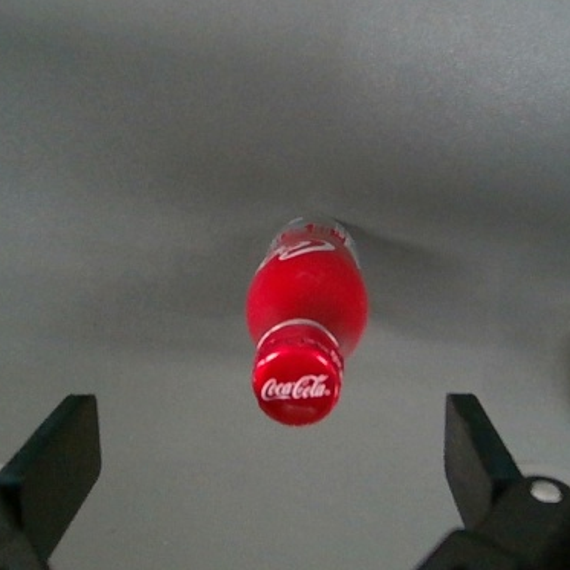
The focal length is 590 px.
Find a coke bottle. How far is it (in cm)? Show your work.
Position in the image: (306, 295)
Opposite edges: (247, 326), (366, 316)
Size in pixels = sqrt((366 - 247)^2 + (326 - 316)^2) = 119 px
Physical size: about 4.6 cm
Distance = focal length * physical size / size in pixels = 590 * 4.6 / 119 = 22.8 cm
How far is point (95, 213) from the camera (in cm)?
35.7
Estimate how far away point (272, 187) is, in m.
0.353
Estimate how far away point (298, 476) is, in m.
0.373
